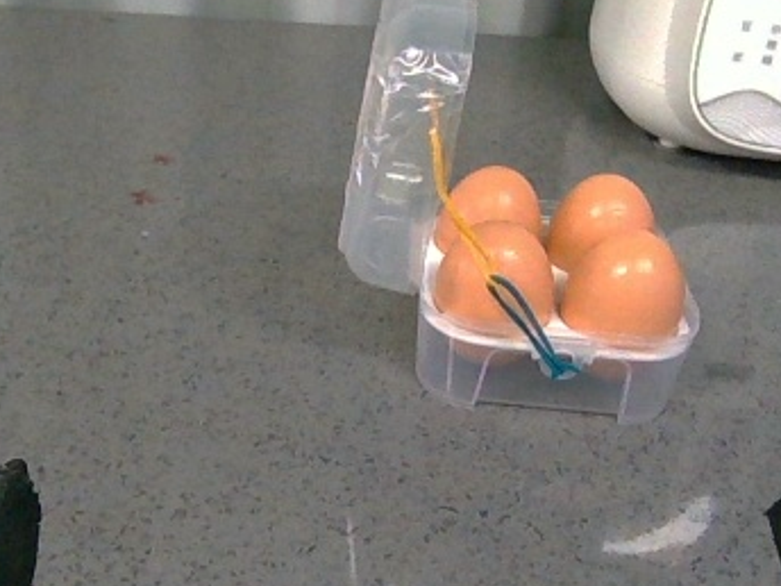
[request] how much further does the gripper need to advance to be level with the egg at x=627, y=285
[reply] 19.2 centimetres
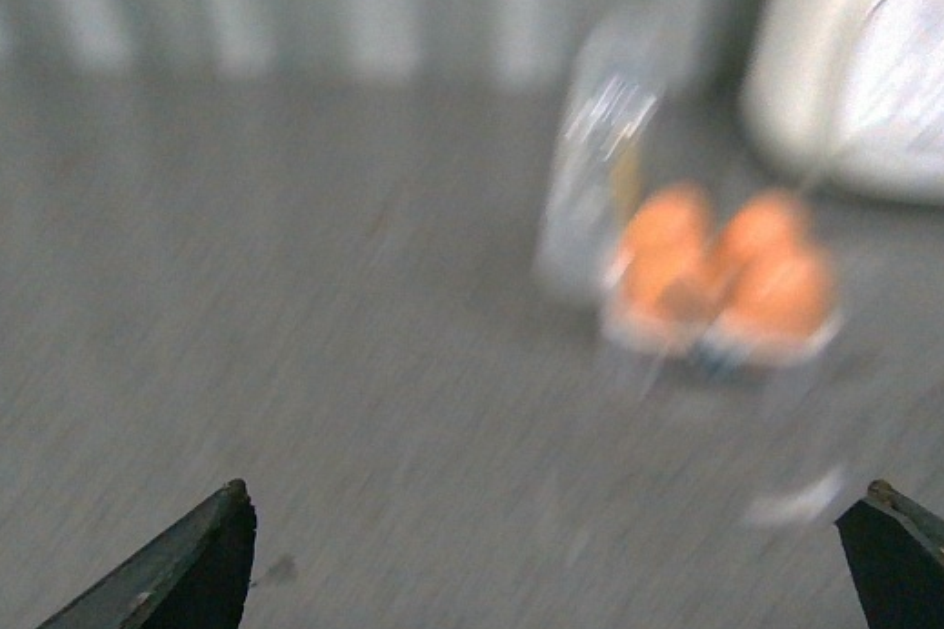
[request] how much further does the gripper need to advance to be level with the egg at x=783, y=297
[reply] 18.8 centimetres
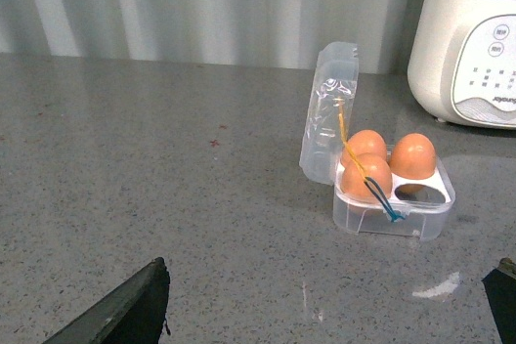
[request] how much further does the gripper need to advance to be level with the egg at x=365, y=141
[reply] 24.7 centimetres
